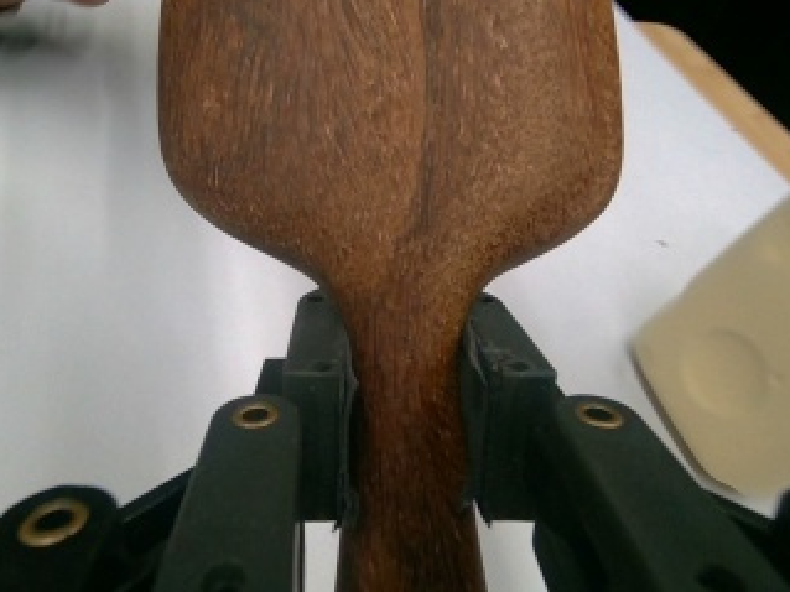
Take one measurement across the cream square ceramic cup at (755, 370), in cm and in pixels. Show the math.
True span ≈ 10.0 cm
Opposite edges: (755, 226), (755, 491)
Apparent span = 491 - 226 = 265 px
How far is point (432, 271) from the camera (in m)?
0.085
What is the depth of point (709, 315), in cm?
20.2
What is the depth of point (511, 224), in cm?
8.6
